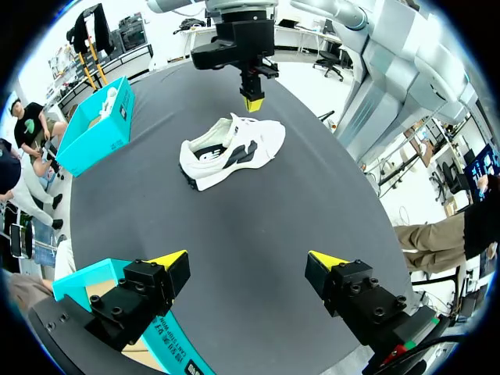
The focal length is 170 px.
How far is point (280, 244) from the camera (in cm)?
34.6
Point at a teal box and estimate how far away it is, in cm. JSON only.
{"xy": [115, 137], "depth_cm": 38.1}
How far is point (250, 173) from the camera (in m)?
0.415
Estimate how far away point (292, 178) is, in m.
0.416
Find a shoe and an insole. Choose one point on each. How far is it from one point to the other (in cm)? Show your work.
Shoe: at (237, 144), depth ≈ 33.9 cm
Insole: at (211, 152), depth ≈ 38.0 cm
Gap across the image ≈ 6.5 cm
Depth gap = 38.0 - 33.9 = 4.1 cm
Straight-line distance = √(gap across the image² + depth gap²) = √(6.5² + 4.1²) = 7.7 cm
